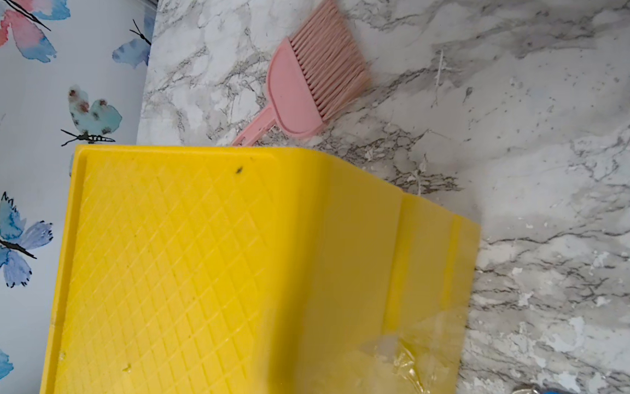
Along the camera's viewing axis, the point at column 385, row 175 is 34.9 cm out.
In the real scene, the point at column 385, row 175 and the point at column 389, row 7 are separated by 15.4 cm, point to point.
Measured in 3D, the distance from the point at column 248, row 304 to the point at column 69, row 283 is 15.0 cm.
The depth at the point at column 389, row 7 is 37.6 cm.
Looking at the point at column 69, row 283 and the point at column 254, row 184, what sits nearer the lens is the point at column 254, row 184.
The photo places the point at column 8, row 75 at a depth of 54.2 cm.
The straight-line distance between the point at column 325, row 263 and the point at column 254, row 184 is 3.6 cm.
